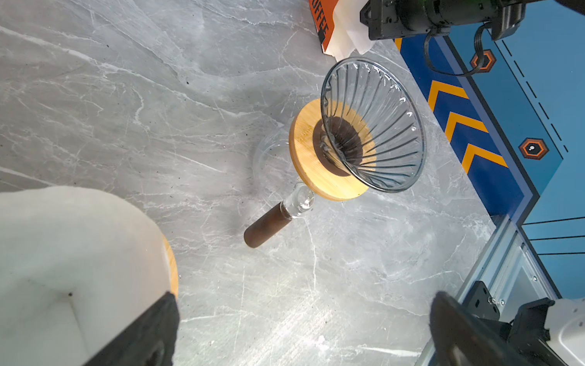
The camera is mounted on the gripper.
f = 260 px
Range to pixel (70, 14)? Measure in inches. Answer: 11.4
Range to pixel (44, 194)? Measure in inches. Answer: 4.5
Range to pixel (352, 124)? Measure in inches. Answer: 10.5
